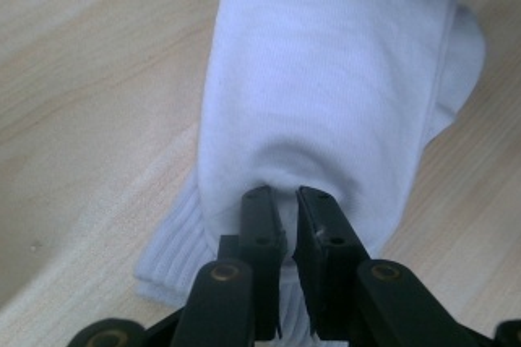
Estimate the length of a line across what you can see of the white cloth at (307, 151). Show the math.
True size ≈ 6.2 cm
Edges: (201, 117), (411, 184)
Size in the image = sqrt((411 - 201)^2 + (184 - 117)^2) = 220 px
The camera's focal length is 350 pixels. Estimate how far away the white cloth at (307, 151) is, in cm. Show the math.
Depth = focal length * true size / size in the image = 350 * 6.2 / 220 = 9.9 cm
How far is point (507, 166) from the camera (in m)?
0.155
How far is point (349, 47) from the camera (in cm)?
9.5
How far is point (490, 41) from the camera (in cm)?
16.6
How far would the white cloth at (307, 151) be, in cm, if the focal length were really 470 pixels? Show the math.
Depth = focal length * true size / size in the image = 470 * 6.2 / 220 = 13.2 cm
